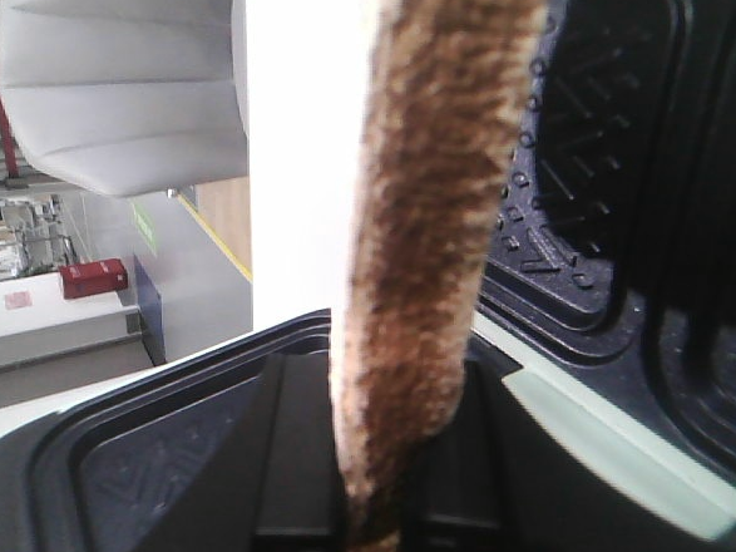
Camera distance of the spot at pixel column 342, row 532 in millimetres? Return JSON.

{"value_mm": 76}

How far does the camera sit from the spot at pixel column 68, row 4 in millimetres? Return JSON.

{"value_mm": 1187}

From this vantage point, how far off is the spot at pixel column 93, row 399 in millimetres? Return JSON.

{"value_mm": 236}

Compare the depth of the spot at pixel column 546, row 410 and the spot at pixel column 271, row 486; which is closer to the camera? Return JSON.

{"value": "spot at pixel column 271, row 486"}

